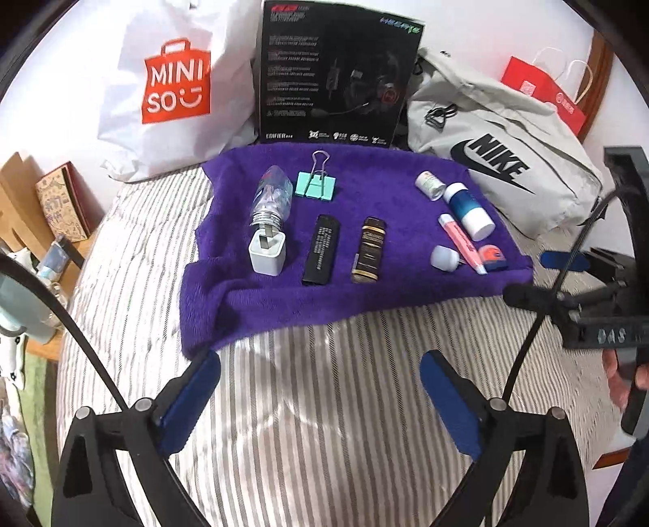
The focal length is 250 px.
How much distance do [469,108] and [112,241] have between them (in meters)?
0.529

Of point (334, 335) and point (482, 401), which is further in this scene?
point (334, 335)

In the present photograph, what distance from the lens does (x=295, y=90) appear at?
0.862 feet

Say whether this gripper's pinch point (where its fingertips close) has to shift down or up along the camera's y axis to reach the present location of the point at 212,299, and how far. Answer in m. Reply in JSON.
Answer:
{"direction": "up", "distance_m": 0.022}

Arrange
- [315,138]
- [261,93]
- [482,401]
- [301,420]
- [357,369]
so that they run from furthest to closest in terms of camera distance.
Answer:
[315,138], [261,93], [357,369], [301,420], [482,401]

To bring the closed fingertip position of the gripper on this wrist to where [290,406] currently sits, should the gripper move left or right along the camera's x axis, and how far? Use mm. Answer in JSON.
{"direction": "left", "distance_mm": 22}

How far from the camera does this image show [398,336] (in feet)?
0.657

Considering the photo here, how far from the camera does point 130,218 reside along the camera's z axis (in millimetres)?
239

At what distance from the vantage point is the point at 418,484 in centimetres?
13.2

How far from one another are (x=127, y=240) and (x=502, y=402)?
34.1 centimetres

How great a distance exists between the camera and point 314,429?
156mm

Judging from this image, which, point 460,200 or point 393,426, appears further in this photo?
point 460,200

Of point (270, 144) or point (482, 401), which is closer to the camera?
point (482, 401)

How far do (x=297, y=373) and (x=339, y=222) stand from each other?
0.154m

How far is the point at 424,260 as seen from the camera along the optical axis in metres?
0.241

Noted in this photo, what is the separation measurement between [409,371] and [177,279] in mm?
222

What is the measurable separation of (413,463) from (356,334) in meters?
0.119

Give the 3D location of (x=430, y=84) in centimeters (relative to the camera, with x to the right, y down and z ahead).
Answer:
(15.8, -28.3, 24.8)

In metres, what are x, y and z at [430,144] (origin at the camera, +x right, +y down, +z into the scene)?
(0.172, -0.215, 0.323)

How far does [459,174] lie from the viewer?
0.300m

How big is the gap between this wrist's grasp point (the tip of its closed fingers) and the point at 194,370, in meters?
0.067

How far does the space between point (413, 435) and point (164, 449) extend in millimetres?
171

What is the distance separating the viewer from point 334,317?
0.640 ft

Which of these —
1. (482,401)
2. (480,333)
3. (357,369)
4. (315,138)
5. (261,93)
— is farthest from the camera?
(315,138)

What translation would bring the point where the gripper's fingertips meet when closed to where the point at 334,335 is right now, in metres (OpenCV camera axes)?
(0.011, 0.008, 0.065)

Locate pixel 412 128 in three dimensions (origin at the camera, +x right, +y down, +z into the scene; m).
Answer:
(0.149, -0.247, 0.329)

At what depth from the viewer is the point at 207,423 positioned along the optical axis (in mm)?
148
